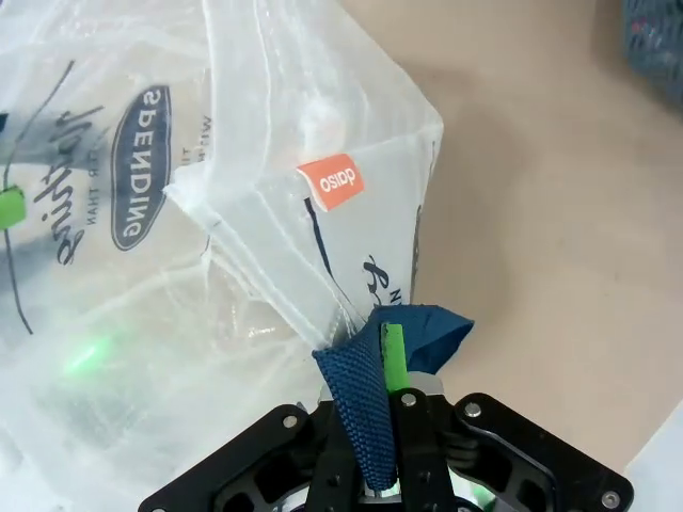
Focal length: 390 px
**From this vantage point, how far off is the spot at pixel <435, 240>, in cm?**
Approx. 36.2 cm

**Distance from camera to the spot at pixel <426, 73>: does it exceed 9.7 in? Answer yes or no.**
Yes

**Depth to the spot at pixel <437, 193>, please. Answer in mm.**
Approx. 348 mm

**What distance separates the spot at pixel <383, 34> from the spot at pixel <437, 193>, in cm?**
Approx. 15.6 cm

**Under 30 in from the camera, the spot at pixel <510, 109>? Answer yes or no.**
Yes

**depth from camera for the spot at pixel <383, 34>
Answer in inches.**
Approx. 12.1 in

